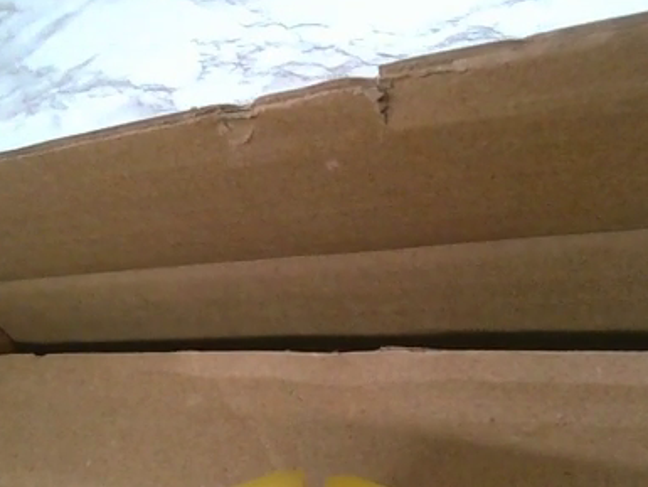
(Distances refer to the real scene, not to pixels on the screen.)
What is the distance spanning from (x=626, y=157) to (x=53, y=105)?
1.780 feet

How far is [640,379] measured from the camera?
10.3 cm

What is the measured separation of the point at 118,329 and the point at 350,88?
97mm

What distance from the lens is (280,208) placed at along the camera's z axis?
10.6cm

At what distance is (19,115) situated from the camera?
22.12 inches

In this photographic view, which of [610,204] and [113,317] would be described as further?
[113,317]

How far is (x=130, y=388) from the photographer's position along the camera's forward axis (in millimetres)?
137

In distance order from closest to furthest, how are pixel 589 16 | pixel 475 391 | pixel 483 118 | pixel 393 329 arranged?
1. pixel 483 118
2. pixel 475 391
3. pixel 393 329
4. pixel 589 16

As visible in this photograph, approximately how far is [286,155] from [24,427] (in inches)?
3.67

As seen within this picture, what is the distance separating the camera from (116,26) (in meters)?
0.58

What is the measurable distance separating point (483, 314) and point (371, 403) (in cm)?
2.7

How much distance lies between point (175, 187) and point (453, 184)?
44mm

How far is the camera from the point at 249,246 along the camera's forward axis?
11.8cm

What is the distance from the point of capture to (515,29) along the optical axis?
0.38 metres

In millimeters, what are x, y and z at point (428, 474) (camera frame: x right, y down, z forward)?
(17, 37, 106)

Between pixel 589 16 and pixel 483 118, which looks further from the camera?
pixel 589 16

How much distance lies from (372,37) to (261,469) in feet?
1.16

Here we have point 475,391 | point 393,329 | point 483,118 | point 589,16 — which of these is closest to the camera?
point 483,118

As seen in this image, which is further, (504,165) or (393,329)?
(393,329)

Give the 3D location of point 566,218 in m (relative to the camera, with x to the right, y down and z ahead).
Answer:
(0.036, -0.004, 0.098)

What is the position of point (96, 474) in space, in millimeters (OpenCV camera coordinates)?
(-45, 45, 128)

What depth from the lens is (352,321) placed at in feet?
0.43

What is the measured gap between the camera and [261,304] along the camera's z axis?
0.13 meters
